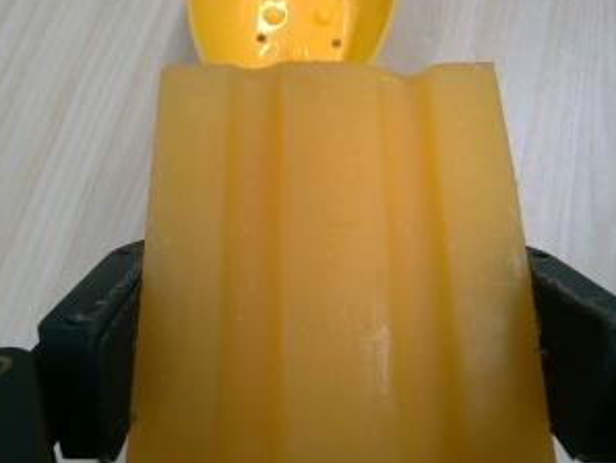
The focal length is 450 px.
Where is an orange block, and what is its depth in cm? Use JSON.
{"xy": [333, 290], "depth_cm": 7.7}
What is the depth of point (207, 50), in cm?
19.4
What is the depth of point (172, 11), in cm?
22.5
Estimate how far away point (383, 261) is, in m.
0.08
